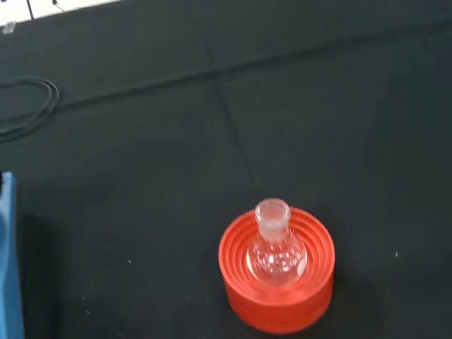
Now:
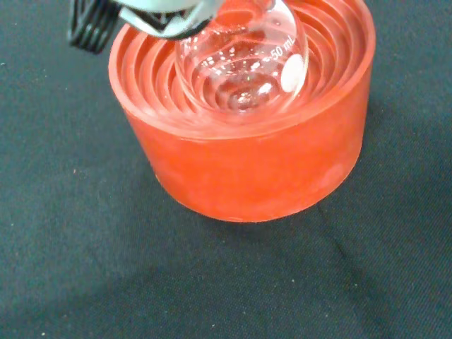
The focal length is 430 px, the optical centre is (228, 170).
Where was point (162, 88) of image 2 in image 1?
[239, 267]
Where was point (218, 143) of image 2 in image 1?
[269, 305]
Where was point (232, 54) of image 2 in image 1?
[273, 259]
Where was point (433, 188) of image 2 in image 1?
[363, 320]
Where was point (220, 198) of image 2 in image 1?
[266, 323]
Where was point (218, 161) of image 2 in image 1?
[268, 311]
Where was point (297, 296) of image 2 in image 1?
out of view
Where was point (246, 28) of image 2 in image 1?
[280, 250]
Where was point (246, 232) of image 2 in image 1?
[276, 338]
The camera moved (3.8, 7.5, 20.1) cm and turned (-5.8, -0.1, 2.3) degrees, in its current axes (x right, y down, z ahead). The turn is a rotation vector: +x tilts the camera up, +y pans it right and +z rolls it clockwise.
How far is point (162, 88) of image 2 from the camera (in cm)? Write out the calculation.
Same point in image 1: (239, 267)
Lens distortion: small
With the camera's turn undone = (239, 267) rotated by (5.8, 0.1, -2.3) degrees = (243, 222)
Disparity in y = 222 - 88 = 134 px
Pixels from centre = 222 - 170 = 52 px
Depth = (focal length * move down - pixels from centre * move ahead) / disparity = (430 * 7.5 - 52 * 20.1) / 134 = (3225 - 1045.2) / 134 = 2179.8 / 134 = 16.3 cm
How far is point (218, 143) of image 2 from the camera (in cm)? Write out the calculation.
Same point in image 1: (269, 305)
Lens distortion: small
With the camera's turn undone = (269, 305) rotated by (5.8, 0.1, -2.3) degrees = (273, 257)
Disparity in y = 257 - 143 = 114 px
Pixels from centre = 257 - 170 = 87 px
Depth = (focal length * move down - pixels from centre * move ahead) / disparity = (430 * 7.5 - 87 * 20.1) / 114 = (3225 - 1748.7) / 114 = 1476.3 / 114 = 12.9 cm
